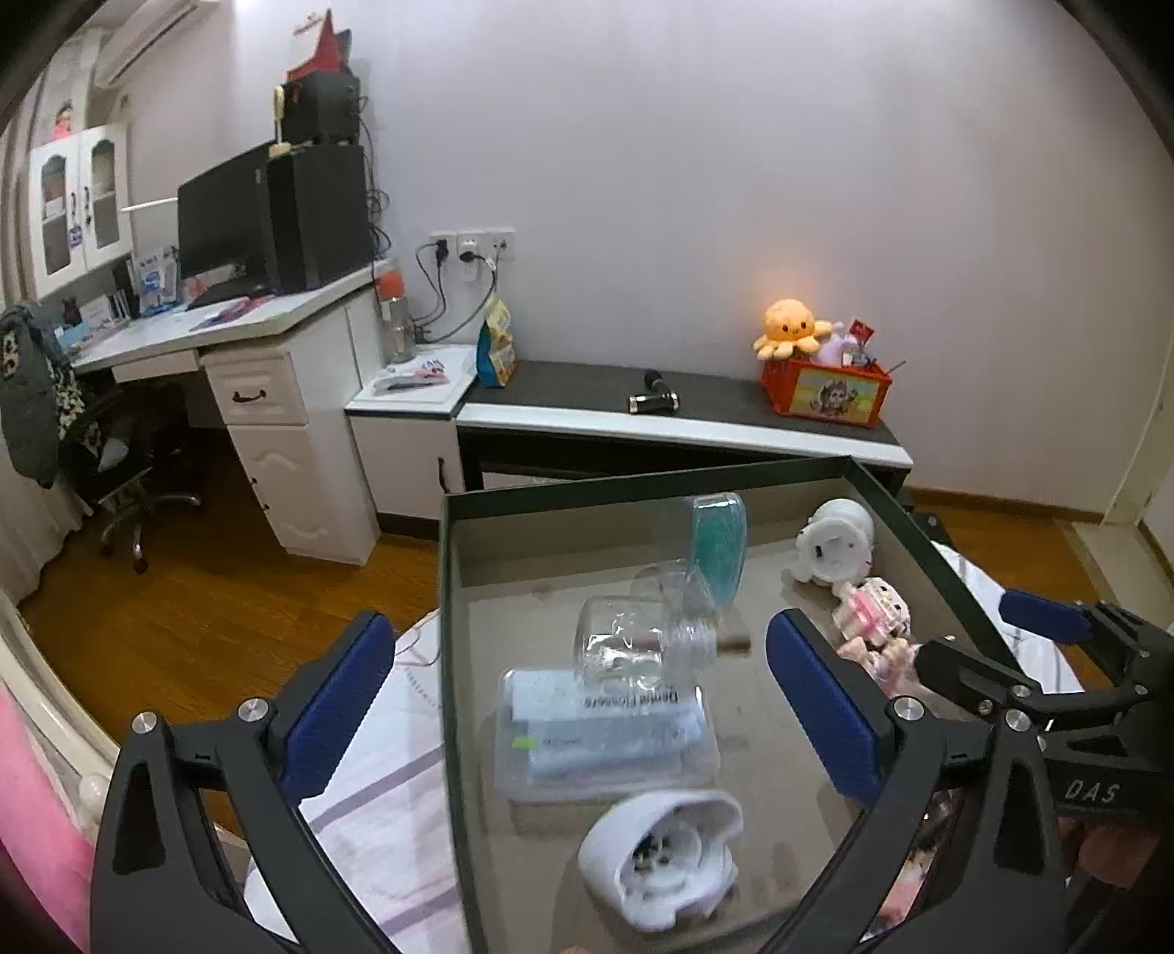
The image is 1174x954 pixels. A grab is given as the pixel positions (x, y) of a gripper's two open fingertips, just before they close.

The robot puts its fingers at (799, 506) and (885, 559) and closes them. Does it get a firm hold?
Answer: Yes

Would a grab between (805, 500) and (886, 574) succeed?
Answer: Yes

